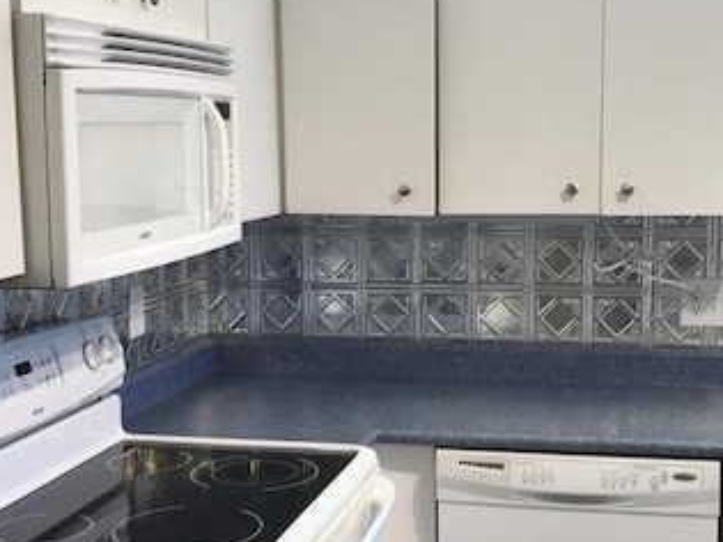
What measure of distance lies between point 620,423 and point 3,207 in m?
1.46

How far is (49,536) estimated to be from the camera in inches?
78.2

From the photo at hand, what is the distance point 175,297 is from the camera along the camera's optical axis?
3129mm

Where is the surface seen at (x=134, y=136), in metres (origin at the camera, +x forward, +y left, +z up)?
(2.05, 0.37, 0.22)

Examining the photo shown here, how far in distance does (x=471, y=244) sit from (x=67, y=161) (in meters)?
1.52

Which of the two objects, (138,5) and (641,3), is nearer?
(138,5)

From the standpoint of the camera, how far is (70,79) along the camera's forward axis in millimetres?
1797

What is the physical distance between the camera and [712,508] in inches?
98.2

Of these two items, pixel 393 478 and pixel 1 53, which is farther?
pixel 393 478

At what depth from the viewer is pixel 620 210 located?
9.00ft

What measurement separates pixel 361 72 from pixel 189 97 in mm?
706

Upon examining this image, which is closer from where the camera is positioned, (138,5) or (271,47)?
(138,5)

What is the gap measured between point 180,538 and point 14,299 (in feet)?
2.26

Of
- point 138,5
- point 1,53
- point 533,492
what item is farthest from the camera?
point 533,492

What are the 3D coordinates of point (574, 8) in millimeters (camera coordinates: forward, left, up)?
(2719, -475, 583)

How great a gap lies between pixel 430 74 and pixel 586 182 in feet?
1.42

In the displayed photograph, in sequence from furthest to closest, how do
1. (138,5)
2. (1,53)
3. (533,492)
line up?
1. (533,492)
2. (138,5)
3. (1,53)

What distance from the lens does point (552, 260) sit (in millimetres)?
3095

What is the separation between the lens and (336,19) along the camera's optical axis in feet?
9.43

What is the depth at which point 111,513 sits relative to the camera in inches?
82.8

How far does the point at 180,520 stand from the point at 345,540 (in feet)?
0.93

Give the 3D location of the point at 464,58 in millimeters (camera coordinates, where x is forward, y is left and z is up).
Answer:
(2798, -236, 483)

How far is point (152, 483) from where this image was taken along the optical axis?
2.28m
